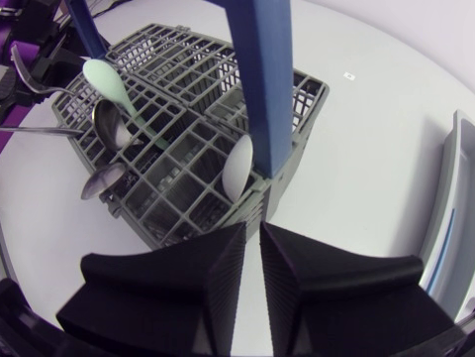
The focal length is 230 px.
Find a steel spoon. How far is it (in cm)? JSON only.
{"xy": [237, 164], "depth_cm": 9.5}
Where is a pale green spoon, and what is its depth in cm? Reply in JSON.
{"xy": [108, 81], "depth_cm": 10.8}
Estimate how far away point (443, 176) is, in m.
0.21
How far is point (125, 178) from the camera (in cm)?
10.6
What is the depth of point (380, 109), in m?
0.29
